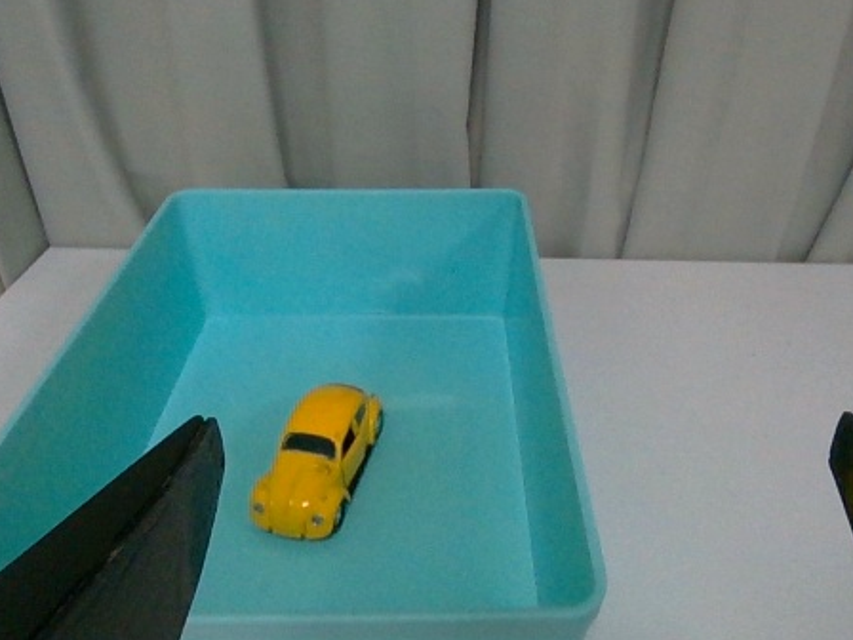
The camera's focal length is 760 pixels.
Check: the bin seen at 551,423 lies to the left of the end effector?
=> no
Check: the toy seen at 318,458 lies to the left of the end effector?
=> yes
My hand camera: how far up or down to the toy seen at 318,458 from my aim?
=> down 20.2 cm
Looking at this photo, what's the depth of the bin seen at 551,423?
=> approx. 33.0 cm
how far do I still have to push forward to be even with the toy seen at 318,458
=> approx. 20.0 cm
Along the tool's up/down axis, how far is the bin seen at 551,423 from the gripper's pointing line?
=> down 15.6 cm
